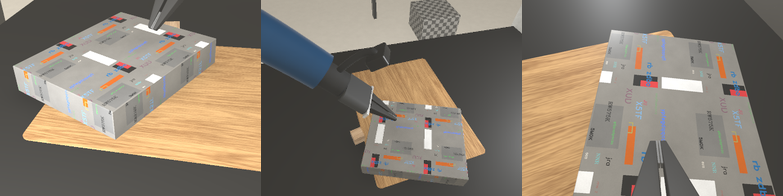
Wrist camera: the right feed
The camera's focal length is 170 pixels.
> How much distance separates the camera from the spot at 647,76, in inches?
around 8.3 inches
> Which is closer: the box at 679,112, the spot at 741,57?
the box at 679,112
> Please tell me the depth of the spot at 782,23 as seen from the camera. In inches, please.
around 21.2 inches
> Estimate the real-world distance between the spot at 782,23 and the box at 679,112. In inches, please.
around 22.5 inches
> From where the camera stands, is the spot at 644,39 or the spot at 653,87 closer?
the spot at 653,87
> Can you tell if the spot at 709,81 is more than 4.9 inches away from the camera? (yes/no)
yes
